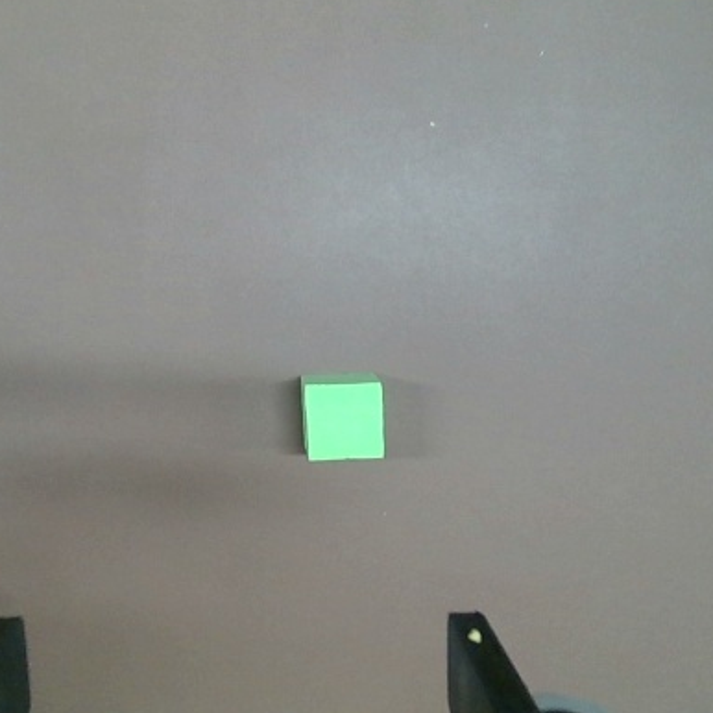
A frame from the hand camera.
the green cube lateral displacement from the fingertips (mm) = right by 57
TCP approach distance the green cube (mm) = 383
